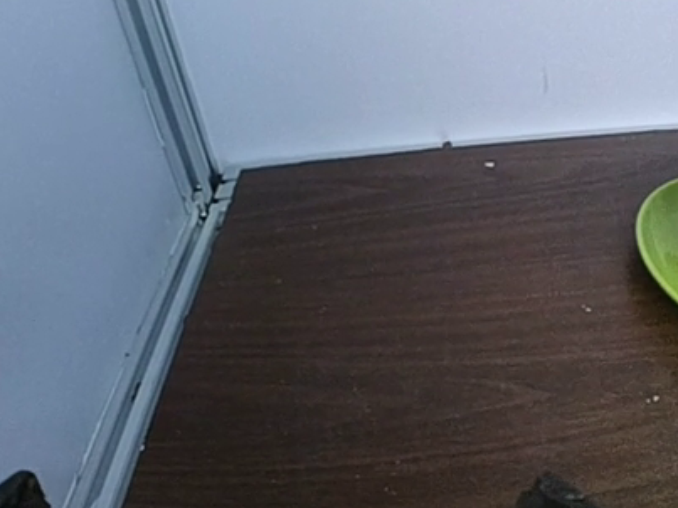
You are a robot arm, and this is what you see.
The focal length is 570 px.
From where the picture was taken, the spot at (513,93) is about 452 mm away.
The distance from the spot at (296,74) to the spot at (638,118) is 307 mm.
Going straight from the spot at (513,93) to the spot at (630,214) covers 158 mm.
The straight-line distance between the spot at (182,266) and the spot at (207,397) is 172 mm.
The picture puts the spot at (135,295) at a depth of 391 mm.
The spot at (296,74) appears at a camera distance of 456 mm.
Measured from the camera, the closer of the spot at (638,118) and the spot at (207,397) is the spot at (207,397).
